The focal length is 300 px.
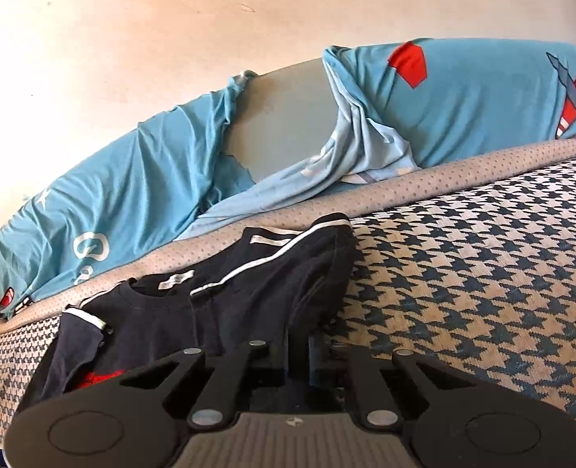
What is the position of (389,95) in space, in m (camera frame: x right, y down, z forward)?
(0.109, -0.153, 0.289)

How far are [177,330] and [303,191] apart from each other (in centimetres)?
17.7

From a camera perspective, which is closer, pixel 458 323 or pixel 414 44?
pixel 458 323

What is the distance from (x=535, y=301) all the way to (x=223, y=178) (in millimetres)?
308

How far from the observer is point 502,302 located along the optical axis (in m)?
0.15

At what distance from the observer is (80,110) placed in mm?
357

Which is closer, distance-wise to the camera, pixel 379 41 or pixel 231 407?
pixel 231 407

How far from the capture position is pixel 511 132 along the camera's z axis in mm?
283

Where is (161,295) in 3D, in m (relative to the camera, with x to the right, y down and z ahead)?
(-0.123, 0.057, 0.267)

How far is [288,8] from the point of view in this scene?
1.026ft

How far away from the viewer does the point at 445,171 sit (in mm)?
282

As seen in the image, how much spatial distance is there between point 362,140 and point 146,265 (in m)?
0.28

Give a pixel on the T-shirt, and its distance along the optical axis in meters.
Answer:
(164, 302), 0.250 meters

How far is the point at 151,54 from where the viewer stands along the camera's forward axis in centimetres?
33.3

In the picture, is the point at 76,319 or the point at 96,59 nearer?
the point at 76,319

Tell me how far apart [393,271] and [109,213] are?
1.097ft

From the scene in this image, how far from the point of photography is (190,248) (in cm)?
31.4

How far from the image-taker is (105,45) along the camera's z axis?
0.32m
